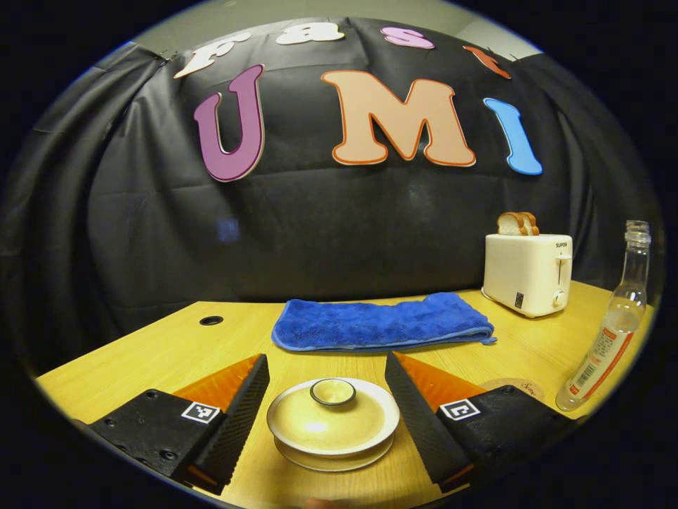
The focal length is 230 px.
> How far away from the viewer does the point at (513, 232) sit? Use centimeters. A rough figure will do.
35 cm
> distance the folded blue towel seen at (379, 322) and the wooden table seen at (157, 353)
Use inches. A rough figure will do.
14 in
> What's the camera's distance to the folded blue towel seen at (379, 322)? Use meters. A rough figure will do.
0.31 m
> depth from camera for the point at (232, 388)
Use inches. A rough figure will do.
3 in
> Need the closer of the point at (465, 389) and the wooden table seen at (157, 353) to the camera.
the point at (465, 389)
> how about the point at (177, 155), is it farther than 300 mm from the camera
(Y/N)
Y
